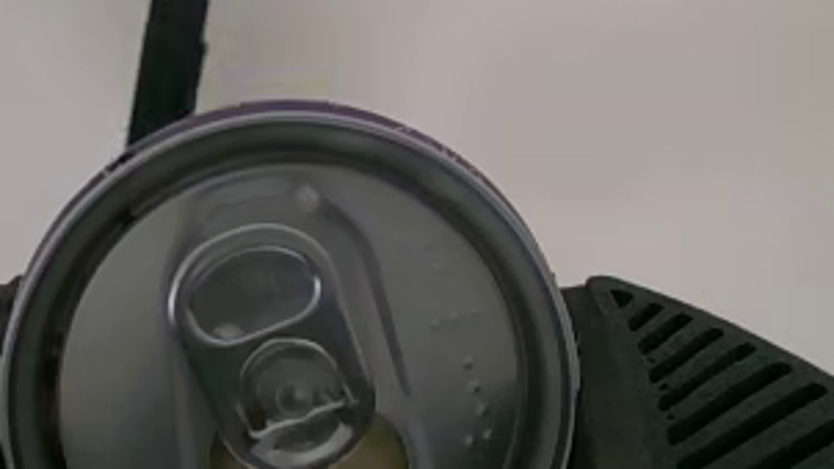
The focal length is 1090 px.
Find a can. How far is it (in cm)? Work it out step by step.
Pixel: (291, 365)
Opposite edges: (1, 393), (575, 393)
Apparent size = 575 - 1 = 574 px
Physical size: about 5.3 cm
Distance = focal length * physical size / apparent size = 1090 * 5.3 / 574 = 10.1 cm
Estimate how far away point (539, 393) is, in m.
0.103
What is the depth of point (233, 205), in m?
0.101
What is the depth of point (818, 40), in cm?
37.6
